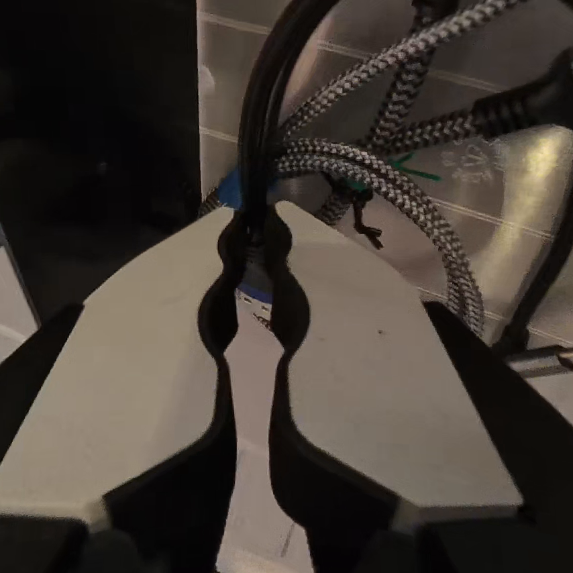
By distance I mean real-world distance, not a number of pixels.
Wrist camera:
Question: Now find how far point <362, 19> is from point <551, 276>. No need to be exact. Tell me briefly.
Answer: ~3 inches

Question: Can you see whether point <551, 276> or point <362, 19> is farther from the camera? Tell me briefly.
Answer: Farther: point <551, 276>

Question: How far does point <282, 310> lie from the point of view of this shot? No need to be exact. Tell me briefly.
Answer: Close to 4 inches.

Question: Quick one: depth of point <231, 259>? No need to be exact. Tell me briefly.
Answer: The depth is 4 inches.

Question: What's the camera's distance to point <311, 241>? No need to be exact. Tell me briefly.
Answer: 4 inches from the camera.

